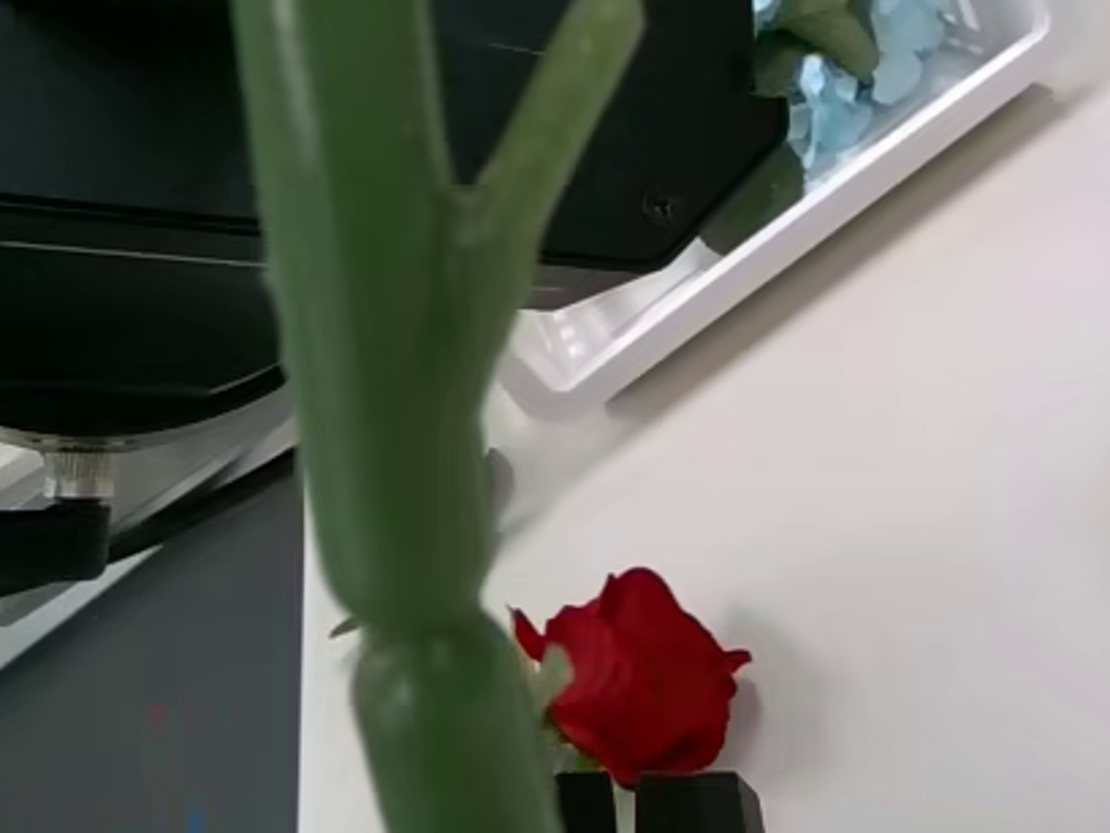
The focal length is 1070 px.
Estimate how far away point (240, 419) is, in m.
0.15
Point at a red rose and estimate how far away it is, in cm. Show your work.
Pixel: (639, 685)
Opposite edges: (559, 612), (720, 749)
Apparent size = √((720 − 559)² + (749 − 612)²) = 211 px
Real size ≈ 7.6 cm
Distance = focal length × real size ÷ apparent size = 1070 × 7.6 ÷ 211 = 38.5 cm
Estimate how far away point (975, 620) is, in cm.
37.0
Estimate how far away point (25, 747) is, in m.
2.35
